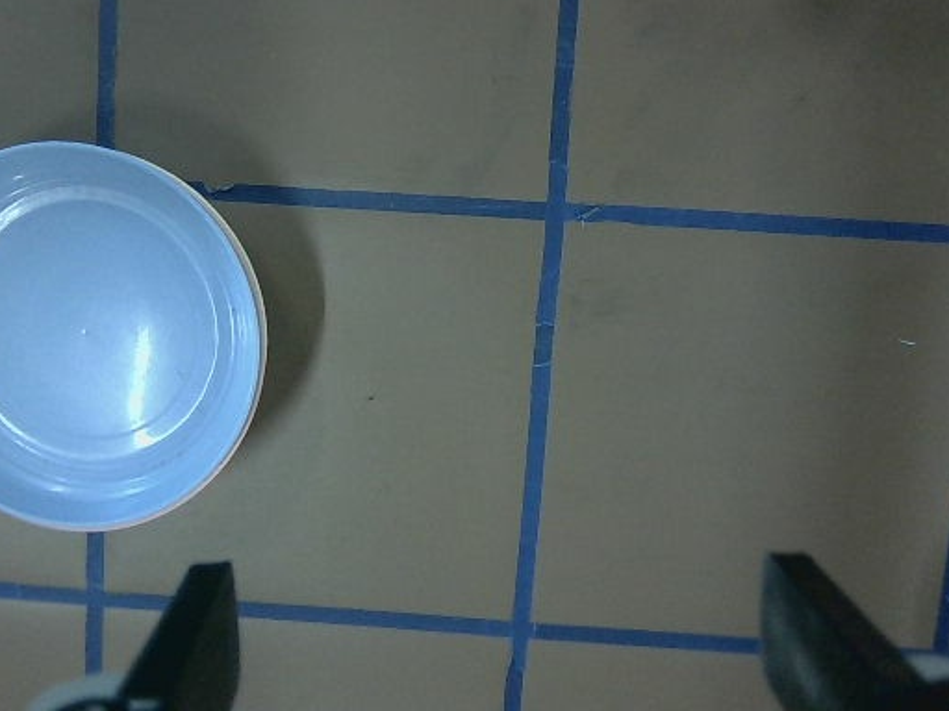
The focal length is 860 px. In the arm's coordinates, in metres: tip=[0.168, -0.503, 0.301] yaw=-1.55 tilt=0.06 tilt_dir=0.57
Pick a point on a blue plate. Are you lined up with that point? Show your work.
Blue plate: pixel (75, 317)
Spot straight below the gripper: (472, 337)
Gap right in the image ≈ -0.219 m
Gap up in the image ≈ 0.016 m
Image right, in the arm's axes = (cos(yaw), sin(yaw)) = (cos(-1.55), sin(-1.55)) = (0.021, -1.000)
Image up, in the arm's axes = (-sin(yaw), cos(yaw)) = (1.000, 0.021)
Move = gap right × image right + gap up × image up = -0.219 × (0.021, -1.000) + 0.016 × (1.000, 0.021) = (0.011, 0.219) m
New position = tip + move = (0.168, -0.503) + (0.011, 0.219) = (0.179, -0.284) m
Distance to move = √(0.011² + 0.219²) = 0.219 m
Lined up (within 0.02 m)? 0.219 ≥ 0.02, so no
